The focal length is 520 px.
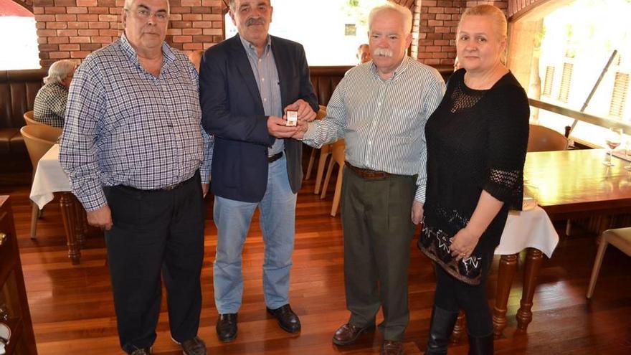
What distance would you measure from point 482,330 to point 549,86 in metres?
4.73

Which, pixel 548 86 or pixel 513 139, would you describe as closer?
pixel 513 139

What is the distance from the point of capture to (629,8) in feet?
16.0

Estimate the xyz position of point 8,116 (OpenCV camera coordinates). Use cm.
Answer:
(-326, -65, 551)

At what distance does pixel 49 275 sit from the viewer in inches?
133

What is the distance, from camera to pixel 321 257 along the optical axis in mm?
3650

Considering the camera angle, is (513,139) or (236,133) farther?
(236,133)

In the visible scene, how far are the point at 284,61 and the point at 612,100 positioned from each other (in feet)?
13.6

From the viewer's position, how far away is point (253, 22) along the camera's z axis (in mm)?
2301

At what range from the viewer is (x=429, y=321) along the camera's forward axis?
9.45 ft

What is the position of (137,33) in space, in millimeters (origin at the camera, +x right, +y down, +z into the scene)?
(-691, -559, 2016)

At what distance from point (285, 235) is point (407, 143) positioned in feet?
2.78

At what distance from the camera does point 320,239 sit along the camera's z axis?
13.0 feet

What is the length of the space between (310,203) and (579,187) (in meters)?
2.42

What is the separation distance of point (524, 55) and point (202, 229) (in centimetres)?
484

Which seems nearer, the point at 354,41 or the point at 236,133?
the point at 236,133

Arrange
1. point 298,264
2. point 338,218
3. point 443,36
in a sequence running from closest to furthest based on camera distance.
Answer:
point 298,264
point 338,218
point 443,36

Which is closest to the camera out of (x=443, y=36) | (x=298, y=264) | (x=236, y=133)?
(x=236, y=133)

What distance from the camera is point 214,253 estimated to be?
12.1 ft

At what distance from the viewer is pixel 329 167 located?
15.8 ft

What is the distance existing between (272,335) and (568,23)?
482 centimetres

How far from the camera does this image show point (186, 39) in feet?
19.2

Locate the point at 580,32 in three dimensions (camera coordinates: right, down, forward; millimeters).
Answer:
(2808, -1535, 5508)
